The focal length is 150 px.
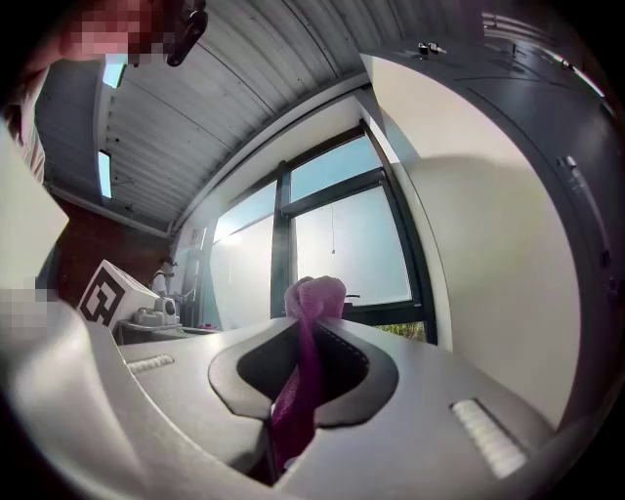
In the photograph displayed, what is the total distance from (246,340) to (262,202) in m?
1.86

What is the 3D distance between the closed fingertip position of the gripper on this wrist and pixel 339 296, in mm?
34

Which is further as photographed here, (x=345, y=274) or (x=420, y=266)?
(x=345, y=274)

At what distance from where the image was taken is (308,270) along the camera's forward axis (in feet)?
3.62

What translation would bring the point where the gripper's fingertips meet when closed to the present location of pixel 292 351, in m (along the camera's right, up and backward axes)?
(-0.006, -0.019, 0.018)

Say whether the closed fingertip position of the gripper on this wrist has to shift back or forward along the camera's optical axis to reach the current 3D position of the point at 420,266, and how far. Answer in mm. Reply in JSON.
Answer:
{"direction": "forward", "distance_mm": 539}

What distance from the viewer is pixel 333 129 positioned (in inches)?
50.21

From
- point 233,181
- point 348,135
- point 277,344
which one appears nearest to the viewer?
point 277,344

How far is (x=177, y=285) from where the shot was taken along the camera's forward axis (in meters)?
2.32

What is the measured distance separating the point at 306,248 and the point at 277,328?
3.571 ft

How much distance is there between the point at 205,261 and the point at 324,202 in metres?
2.16

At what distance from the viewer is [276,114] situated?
1.27 metres

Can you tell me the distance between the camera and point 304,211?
49.73 inches

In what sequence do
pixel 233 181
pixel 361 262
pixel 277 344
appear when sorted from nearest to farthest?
pixel 277 344 → pixel 361 262 → pixel 233 181

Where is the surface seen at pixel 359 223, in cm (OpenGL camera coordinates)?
(33.8, 15.8, -99.7)

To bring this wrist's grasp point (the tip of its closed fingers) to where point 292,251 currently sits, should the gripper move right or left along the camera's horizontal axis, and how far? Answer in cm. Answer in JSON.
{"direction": "left", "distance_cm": 14.9}

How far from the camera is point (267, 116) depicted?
1284 mm

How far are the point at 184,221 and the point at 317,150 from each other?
3.19m

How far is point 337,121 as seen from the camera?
1.19 metres

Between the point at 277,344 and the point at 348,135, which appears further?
the point at 348,135

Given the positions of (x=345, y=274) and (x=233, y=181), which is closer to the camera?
(x=345, y=274)

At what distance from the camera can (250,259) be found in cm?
152.7

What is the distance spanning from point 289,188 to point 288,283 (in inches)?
38.06

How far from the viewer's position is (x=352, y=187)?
40.27 inches

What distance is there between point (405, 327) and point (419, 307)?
132mm

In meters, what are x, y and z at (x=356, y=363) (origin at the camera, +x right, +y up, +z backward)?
(0.023, -0.059, -0.061)

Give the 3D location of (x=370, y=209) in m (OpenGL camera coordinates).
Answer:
(0.415, 0.255, -0.982)
